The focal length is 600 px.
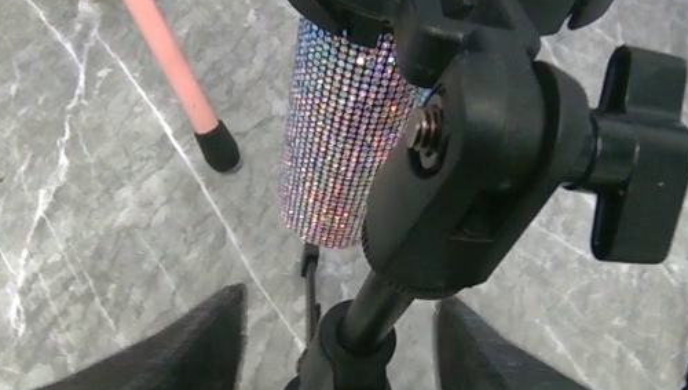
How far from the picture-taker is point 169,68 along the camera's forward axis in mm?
306

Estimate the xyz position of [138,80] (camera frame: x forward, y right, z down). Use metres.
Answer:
(0.370, -0.125, -0.069)

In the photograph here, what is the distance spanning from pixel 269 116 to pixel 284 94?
0.02 meters

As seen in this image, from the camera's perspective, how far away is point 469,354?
102mm

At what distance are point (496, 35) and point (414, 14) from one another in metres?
0.01

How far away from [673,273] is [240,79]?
0.30m

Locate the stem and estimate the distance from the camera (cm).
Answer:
(376, 306), 11.7 cm

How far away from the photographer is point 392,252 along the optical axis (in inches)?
3.34

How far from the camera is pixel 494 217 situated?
7.6cm

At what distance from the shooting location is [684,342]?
0.35 meters

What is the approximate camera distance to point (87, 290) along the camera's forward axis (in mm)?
296

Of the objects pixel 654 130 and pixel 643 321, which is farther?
pixel 643 321

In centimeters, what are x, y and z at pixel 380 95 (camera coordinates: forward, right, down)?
(13.8, 0.9, -2.3)

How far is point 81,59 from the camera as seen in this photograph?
369 millimetres

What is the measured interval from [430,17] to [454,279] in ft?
0.12

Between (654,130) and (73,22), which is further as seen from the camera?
(73,22)

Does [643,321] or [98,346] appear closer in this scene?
[98,346]

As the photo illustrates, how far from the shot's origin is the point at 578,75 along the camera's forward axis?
0.45 meters
